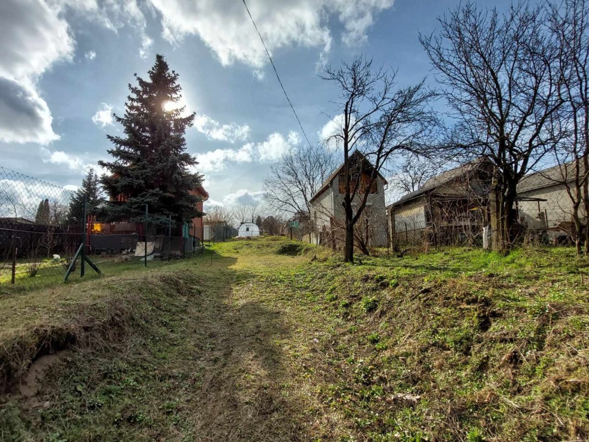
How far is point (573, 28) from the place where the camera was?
5.69 meters

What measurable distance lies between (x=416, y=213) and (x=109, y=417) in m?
18.1

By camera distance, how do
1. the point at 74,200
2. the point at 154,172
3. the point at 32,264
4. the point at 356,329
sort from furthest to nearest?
the point at 154,172 → the point at 74,200 → the point at 32,264 → the point at 356,329

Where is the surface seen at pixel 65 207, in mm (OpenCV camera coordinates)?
(-5643, -333, 6416)

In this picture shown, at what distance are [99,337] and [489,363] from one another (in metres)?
3.81

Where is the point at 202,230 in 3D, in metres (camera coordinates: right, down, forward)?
(-6.67, 0.71, 19.33)

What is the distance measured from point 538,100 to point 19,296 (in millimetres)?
10556

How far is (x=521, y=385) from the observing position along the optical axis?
7.45 ft

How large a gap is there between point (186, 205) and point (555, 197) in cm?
2376

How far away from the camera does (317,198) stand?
24824 millimetres

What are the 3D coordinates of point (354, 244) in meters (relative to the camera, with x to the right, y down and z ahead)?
(2.54, 1.02, 12.20)

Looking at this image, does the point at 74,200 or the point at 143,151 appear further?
the point at 143,151

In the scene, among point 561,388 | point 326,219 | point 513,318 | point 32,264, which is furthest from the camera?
point 326,219

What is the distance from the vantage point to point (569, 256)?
5562mm

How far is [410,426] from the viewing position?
2194 millimetres

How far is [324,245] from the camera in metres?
15.4

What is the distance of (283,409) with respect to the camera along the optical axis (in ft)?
7.79

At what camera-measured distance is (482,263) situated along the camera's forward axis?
6417 mm

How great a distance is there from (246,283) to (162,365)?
174 inches

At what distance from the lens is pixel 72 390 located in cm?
213

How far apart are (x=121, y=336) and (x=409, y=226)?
17.4 m

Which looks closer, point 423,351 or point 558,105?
point 423,351

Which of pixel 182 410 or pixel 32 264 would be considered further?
pixel 32 264
